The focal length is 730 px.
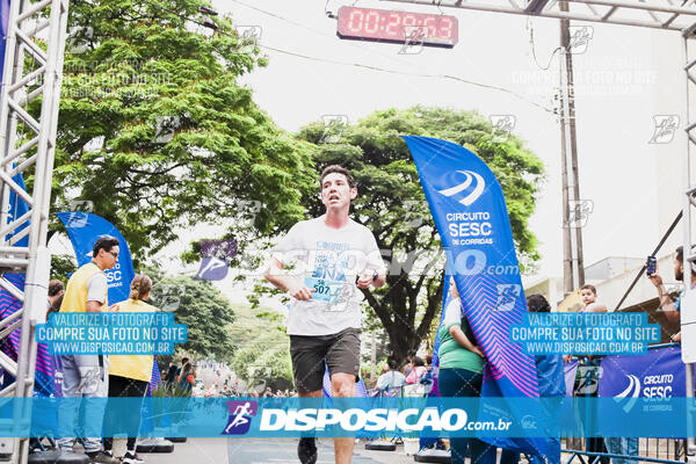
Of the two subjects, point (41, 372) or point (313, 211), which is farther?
point (313, 211)

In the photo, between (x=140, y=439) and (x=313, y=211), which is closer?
(x=140, y=439)

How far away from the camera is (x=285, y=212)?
55.6 feet

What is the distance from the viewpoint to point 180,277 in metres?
38.6

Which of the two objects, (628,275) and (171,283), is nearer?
(628,275)

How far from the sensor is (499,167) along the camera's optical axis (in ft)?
79.6

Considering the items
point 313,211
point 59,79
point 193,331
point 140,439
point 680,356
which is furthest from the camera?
point 193,331

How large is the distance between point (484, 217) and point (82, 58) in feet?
41.0

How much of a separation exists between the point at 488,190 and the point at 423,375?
5.12 m

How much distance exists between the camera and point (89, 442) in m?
5.82

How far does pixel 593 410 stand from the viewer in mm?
6738

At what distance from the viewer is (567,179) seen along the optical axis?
1280 cm

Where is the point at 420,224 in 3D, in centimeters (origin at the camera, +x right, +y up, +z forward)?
(242, 25, 2450)

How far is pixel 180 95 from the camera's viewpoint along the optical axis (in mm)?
15656

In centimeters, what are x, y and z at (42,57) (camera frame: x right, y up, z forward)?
(-210, 120, 506)

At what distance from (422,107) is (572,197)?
47.8 ft

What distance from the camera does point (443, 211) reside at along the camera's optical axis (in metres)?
5.99

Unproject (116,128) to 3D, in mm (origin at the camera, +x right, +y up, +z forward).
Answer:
(-4796, 2151, 15227)

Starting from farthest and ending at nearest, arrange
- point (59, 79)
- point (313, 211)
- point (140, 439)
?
point (313, 211)
point (140, 439)
point (59, 79)

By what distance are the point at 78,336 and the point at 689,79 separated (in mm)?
5479

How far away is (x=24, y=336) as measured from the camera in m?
4.53

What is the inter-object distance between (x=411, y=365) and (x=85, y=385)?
24.9 feet

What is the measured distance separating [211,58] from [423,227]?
10625 millimetres
